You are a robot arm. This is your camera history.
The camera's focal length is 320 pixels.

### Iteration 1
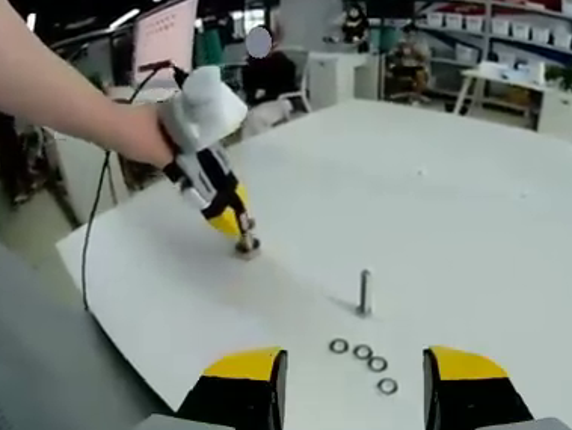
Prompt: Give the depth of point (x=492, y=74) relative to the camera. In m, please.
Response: ~2.35 m

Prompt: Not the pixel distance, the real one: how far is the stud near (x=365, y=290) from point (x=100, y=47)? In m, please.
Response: ~6.25 m

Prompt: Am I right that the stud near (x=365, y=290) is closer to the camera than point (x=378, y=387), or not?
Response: nope

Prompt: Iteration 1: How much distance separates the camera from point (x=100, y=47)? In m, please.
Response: ~4.46 m


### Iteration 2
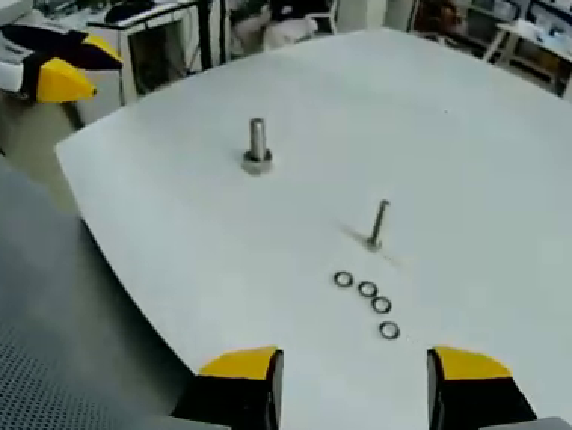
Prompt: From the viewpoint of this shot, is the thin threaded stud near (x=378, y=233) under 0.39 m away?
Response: yep

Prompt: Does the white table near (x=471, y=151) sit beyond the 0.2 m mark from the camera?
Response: yep

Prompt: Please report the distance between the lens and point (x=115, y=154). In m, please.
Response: ~0.45 m

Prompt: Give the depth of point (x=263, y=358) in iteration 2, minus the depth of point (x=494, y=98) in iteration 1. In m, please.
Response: -3.77 m


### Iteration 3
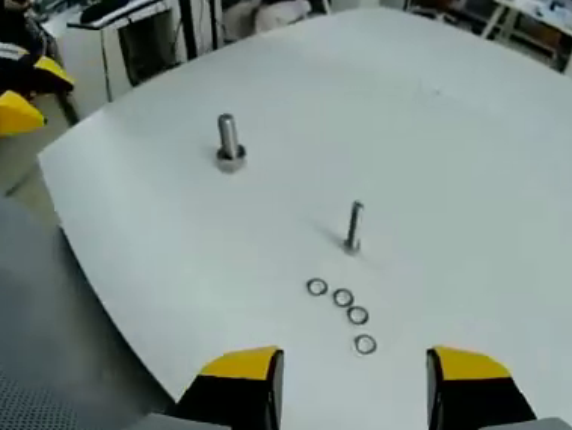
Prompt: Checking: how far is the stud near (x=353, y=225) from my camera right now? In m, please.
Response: ~0.27 m

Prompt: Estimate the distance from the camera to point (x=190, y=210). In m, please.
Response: ~0.35 m

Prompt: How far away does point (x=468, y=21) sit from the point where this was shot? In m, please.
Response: ~3.43 m


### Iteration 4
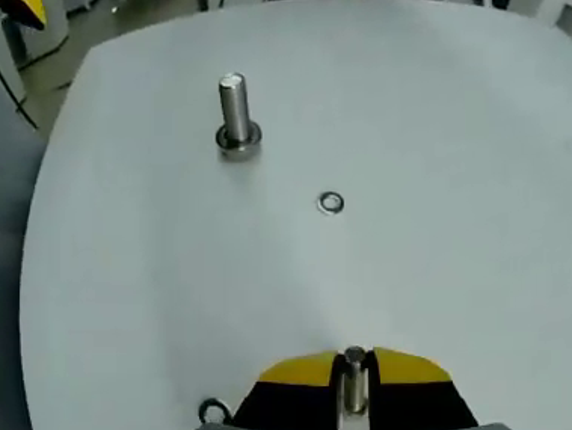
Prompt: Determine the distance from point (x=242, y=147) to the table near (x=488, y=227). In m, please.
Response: ~0.20 m


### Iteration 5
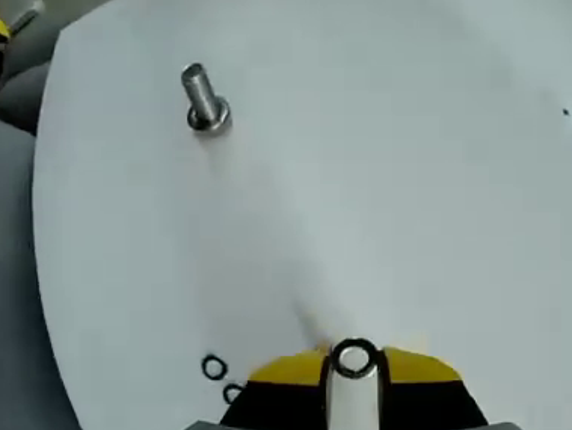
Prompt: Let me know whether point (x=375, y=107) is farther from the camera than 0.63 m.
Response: nope

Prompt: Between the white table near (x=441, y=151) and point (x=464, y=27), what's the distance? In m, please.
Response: ~0.21 m

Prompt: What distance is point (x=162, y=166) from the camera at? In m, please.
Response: ~0.26 m

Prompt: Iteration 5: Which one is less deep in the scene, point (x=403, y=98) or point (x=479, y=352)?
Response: point (x=479, y=352)

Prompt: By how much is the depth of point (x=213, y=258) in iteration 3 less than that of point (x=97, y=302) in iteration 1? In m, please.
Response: 0.08 m

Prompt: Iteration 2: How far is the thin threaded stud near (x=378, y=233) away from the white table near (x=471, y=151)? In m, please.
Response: ~0.28 m

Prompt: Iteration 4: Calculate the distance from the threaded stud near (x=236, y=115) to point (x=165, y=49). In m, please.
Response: ~0.27 m

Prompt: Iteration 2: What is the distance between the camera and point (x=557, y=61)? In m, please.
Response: ~2.90 m

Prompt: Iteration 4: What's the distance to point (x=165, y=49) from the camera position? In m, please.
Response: ~0.38 m

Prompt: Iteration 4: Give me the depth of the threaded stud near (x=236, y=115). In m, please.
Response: ~0.22 m

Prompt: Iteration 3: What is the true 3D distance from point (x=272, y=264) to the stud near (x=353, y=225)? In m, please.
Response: ~0.08 m

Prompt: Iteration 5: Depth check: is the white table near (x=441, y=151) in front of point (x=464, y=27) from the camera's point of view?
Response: yep

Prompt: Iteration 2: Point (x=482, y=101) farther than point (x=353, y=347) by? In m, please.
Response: ~0.35 m

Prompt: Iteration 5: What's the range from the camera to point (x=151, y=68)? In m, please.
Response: ~0.31 m

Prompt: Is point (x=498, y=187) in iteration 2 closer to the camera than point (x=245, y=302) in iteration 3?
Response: nope

